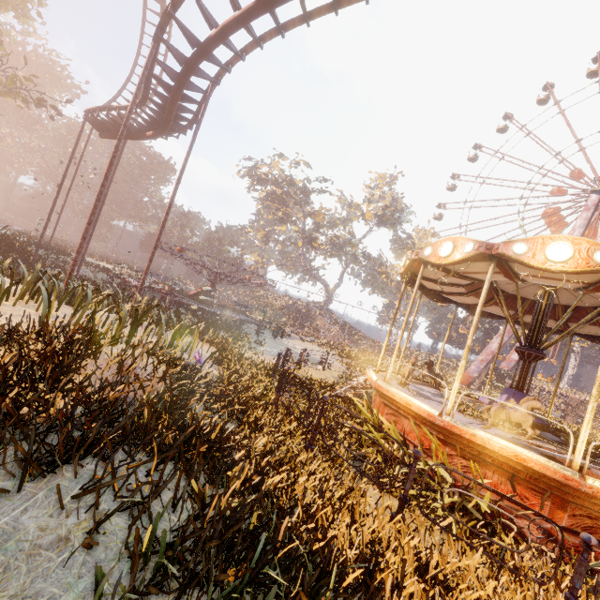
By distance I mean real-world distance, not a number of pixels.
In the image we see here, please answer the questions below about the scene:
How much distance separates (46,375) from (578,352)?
102897 mm

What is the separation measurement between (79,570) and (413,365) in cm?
802

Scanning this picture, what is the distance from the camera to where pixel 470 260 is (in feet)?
21.0

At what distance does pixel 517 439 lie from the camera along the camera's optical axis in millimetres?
6770

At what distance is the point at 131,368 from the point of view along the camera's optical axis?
4523mm

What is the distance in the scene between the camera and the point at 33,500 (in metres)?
2.19

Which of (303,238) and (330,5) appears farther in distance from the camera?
(303,238)

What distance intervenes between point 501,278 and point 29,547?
28.9ft

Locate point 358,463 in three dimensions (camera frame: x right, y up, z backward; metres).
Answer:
(1.35, -3.76, -6.90)

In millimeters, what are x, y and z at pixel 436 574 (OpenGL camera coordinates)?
(1463, -2940, -3217)

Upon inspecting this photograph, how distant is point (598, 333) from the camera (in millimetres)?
9188

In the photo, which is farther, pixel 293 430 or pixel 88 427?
pixel 293 430

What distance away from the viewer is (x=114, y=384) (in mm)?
3887

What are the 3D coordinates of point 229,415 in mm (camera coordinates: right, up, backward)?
(-1585, -2593, -6719)

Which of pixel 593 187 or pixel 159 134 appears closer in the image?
pixel 159 134

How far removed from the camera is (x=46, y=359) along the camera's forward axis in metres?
3.82

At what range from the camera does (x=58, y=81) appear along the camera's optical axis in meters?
60.6

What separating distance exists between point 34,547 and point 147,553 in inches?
26.4

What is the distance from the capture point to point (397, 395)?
6828 mm

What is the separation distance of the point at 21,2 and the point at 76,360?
29.8m

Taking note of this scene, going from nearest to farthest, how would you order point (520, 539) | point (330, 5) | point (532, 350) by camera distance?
1. point (520, 539)
2. point (532, 350)
3. point (330, 5)

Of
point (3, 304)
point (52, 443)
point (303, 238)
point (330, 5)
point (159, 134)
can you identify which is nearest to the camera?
point (52, 443)

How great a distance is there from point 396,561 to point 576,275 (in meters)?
5.83
